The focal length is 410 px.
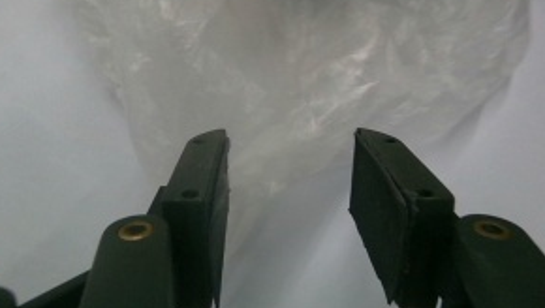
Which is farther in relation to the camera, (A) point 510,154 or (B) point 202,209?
(A) point 510,154

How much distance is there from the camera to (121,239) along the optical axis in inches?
2.67

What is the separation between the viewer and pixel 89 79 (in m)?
0.175

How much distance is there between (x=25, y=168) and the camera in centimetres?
14.8

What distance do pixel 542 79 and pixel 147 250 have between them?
0.226 meters

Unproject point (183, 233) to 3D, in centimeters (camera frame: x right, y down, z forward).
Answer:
(-1.6, 1.5, 7.5)

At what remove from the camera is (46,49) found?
7.11 inches

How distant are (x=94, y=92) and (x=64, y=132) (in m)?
0.023

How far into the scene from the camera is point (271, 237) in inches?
5.82

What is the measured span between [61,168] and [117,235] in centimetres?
9.8

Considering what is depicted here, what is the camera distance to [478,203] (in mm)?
169

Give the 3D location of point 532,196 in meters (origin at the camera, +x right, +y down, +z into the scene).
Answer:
(0.108, 0.017, 0.175)

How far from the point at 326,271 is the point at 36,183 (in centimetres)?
10.9

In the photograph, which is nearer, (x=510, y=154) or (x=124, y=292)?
(x=124, y=292)

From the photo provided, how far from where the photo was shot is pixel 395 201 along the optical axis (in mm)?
78

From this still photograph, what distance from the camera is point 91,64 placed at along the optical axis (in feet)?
0.589

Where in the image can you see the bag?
[295, 32]
